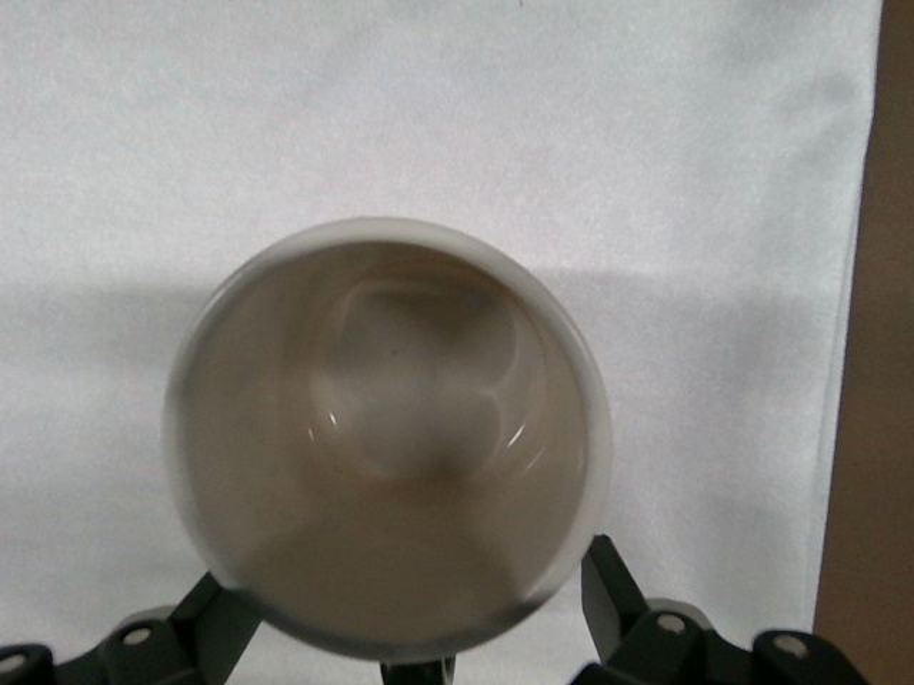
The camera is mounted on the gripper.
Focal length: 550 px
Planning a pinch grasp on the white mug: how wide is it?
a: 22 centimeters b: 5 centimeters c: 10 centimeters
c
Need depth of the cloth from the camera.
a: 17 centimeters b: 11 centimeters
a
